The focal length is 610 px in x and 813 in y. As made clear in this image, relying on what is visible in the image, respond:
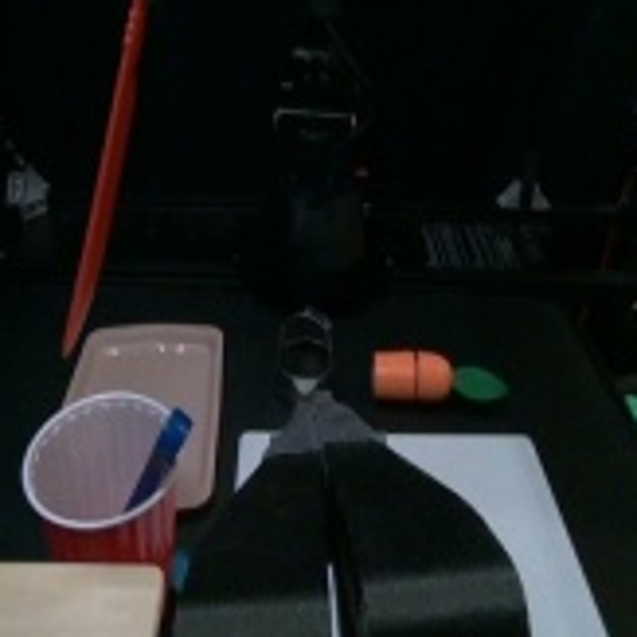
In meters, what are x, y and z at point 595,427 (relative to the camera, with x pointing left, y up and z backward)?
(-0.287, -0.085, -0.628)

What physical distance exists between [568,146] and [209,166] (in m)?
0.507

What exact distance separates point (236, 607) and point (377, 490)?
3.4cm

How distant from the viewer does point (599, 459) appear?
59.6 cm

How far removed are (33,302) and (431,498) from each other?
0.755 meters

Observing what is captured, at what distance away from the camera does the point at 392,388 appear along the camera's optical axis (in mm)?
645

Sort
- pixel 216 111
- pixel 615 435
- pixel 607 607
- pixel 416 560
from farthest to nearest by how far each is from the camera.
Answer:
pixel 216 111 → pixel 615 435 → pixel 607 607 → pixel 416 560

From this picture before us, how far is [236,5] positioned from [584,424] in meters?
0.568

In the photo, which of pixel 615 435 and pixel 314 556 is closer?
pixel 314 556

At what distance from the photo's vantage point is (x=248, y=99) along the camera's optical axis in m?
0.836

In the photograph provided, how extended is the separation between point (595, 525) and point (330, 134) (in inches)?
15.85

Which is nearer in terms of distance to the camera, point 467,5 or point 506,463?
point 506,463

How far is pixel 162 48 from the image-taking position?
2.655 feet

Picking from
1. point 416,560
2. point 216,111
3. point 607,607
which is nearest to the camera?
point 416,560

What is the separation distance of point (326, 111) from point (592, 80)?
1.254 feet

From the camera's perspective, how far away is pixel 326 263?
29.71 inches

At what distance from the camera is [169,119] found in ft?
2.777

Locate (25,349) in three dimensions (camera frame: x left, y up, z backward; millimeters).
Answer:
(339, -27, -684)

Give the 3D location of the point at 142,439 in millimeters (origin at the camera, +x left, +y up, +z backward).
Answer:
(130, -67, -438)

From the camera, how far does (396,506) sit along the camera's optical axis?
0.308 ft

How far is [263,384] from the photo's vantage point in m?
0.656

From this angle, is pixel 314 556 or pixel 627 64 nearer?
pixel 314 556

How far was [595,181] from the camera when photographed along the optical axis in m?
0.871
